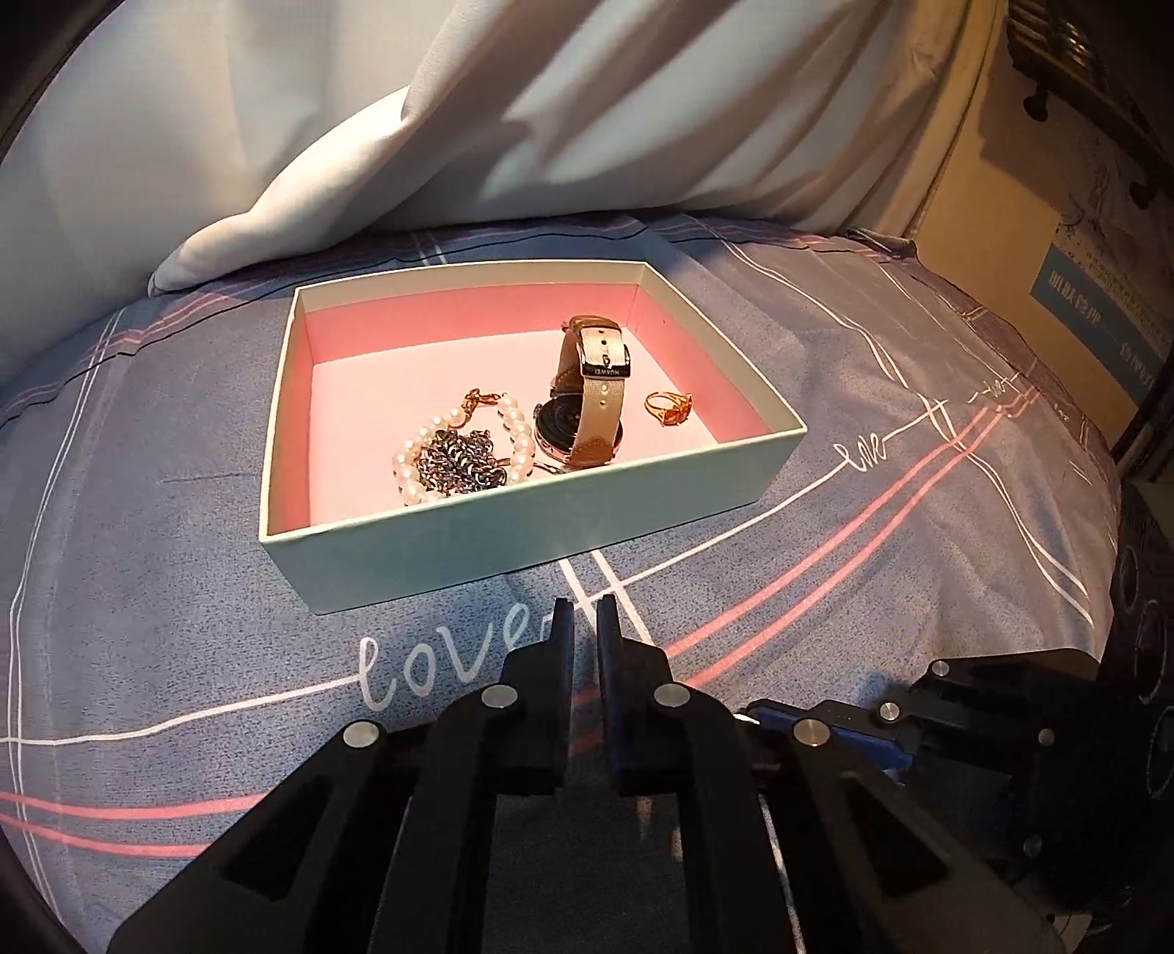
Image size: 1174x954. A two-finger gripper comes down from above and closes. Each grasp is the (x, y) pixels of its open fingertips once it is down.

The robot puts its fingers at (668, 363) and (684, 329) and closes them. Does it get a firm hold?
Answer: No

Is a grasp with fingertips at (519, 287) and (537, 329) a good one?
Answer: Yes

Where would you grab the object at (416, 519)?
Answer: [[493, 486], [536, 608]]

